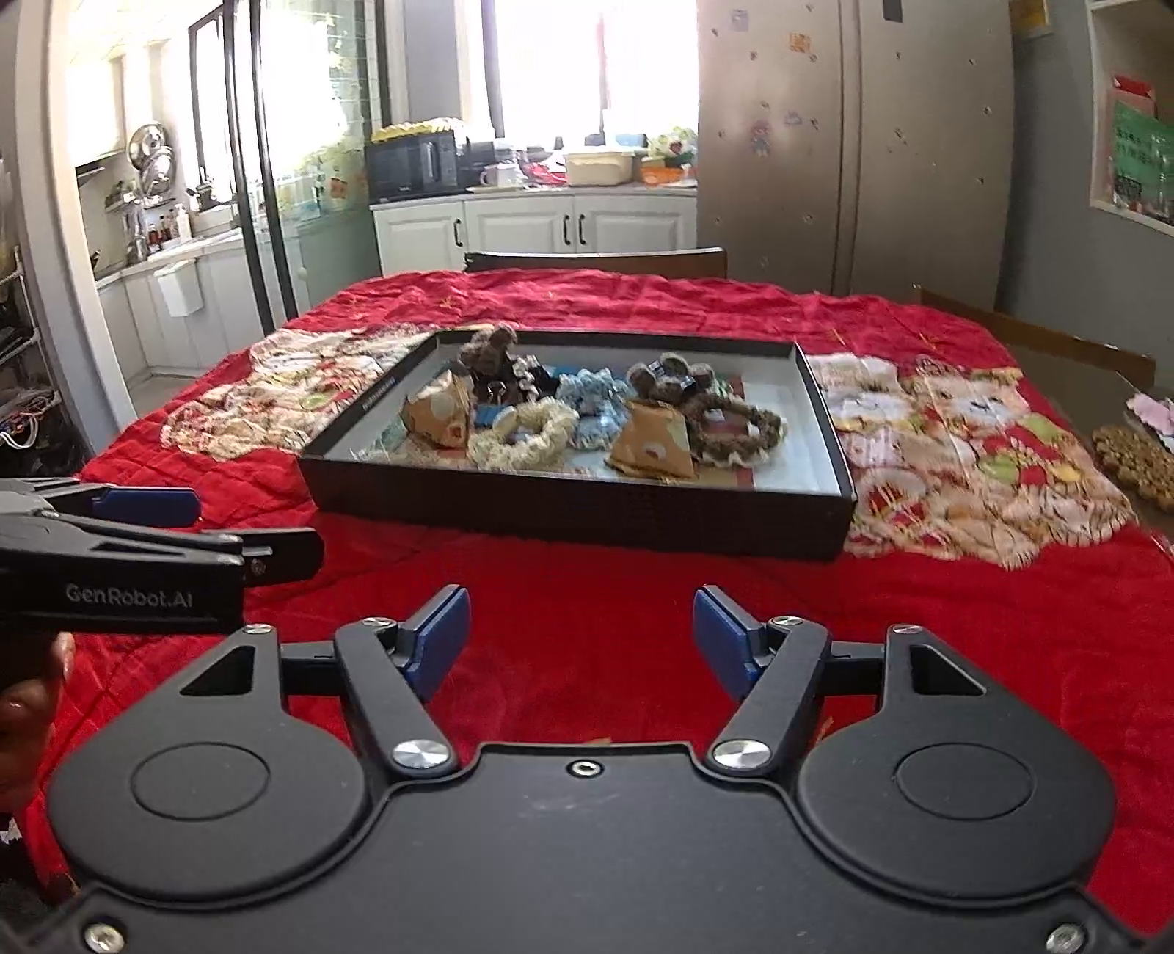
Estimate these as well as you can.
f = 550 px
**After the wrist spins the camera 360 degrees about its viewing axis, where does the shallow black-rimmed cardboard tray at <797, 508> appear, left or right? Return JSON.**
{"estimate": "right"}

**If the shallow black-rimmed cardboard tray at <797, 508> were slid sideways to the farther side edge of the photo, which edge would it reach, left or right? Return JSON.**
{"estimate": "left"}

